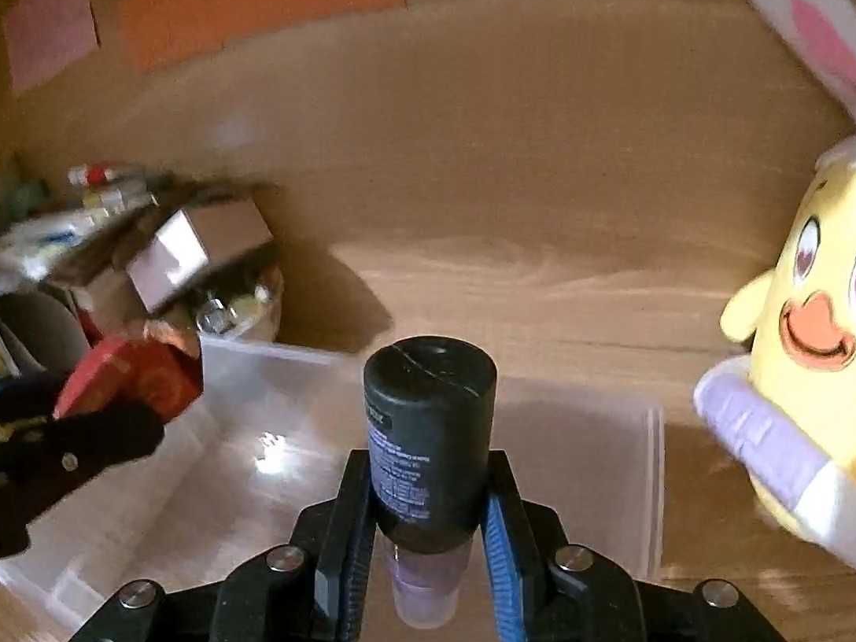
Query: To touch the red packet near (x=129, y=372), would the camera have to travel farther than the small dark spray bottle near (x=427, y=439) is from it? Return JSON.
Result: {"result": "yes"}
Query: A person facing the same way as the camera: which side of the red packet near (x=129, y=372) is the small dark spray bottle near (x=427, y=439) on for them, right or left? Return JSON.
Result: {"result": "right"}
Query: A helper must lay a rope straight from the camera to one object. Which requires the longest rope, the small dark spray bottle near (x=427, y=439) or the red packet near (x=129, y=372)? Return JSON.
Result: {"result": "the red packet"}
Query: Coming at the red packet near (x=129, y=372) from the same side as the small dark spray bottle near (x=427, y=439): is that the right or left in the camera image? Return JSON.
Result: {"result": "right"}
